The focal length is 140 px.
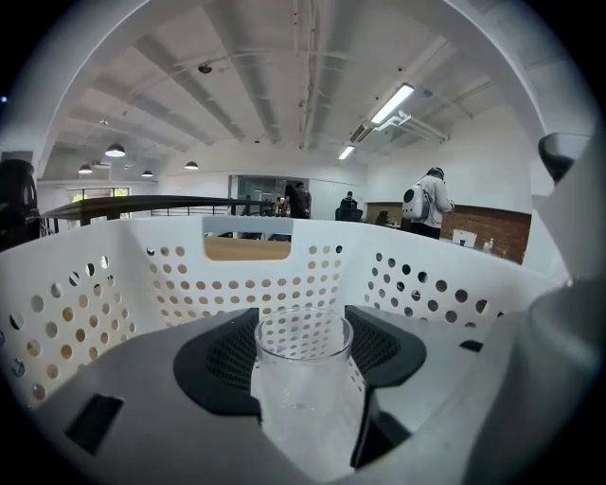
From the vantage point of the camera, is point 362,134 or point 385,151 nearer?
point 362,134

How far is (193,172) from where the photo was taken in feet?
17.950

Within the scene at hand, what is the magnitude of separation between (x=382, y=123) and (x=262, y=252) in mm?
3284

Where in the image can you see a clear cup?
[304,374]

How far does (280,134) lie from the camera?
15.415 ft

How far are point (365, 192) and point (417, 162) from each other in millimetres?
2982

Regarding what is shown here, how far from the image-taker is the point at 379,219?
3728mm

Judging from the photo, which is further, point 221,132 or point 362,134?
point 221,132

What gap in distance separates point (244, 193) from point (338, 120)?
16.066 feet

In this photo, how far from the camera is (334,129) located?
3765 mm

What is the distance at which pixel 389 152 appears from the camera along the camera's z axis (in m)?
3.909

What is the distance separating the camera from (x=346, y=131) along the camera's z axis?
373.7 cm

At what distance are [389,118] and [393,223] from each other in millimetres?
2630

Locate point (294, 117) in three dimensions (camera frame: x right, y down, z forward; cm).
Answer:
(-21.2, -360.8, 352.3)

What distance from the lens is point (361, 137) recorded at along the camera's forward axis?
115.14 inches

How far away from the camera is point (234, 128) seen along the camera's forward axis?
4173 mm

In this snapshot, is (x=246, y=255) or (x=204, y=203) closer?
(x=246, y=255)

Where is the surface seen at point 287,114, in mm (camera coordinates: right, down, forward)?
(-424, -3586, 3336)
